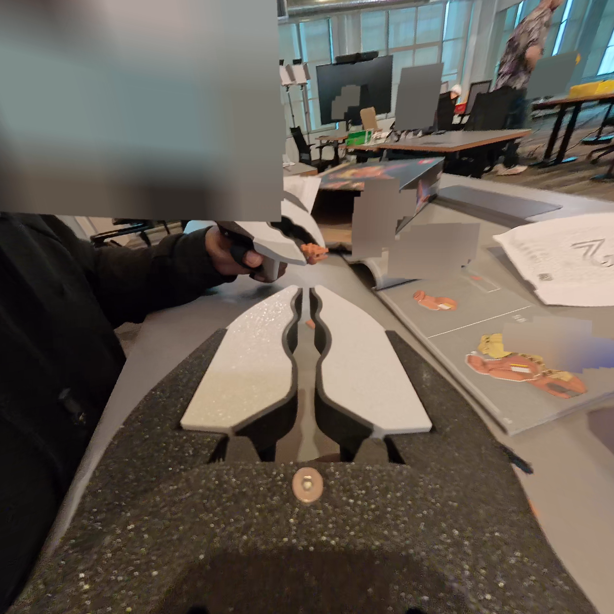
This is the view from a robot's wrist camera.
the standing person near <521, 53> range from camera (mm) ... 2626
the dark wall screen near <375, 82> observed depth (mm) ... 4920
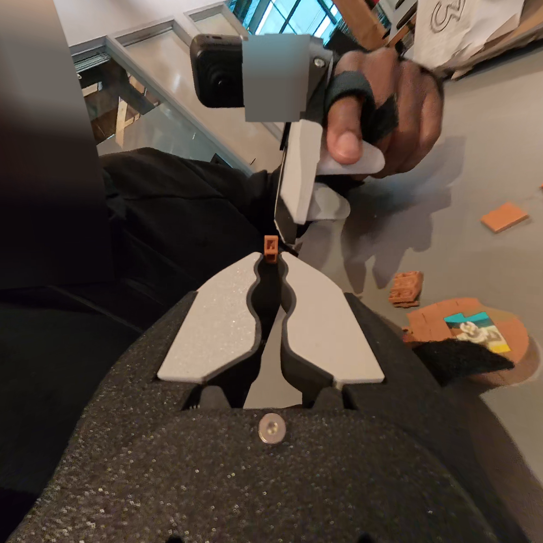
the surface at <345, 253> range from camera (mm) ... 247
the small brown brick near <270, 246> observed depth (mm) ... 143
